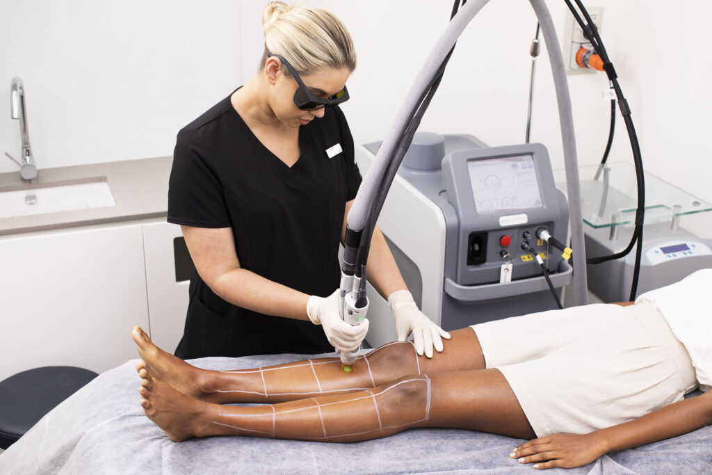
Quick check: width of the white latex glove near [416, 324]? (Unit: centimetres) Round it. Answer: Close to 9 cm.
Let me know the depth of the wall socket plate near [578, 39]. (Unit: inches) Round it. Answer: About 129 in.
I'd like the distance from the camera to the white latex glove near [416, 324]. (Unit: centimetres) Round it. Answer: 243 cm, roughly.
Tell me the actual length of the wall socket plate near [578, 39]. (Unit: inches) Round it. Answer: I'd put the wall socket plate near [578, 39] at 9 in.
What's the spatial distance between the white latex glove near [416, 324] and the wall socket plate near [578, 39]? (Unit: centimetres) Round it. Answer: About 132 cm, straight-line.
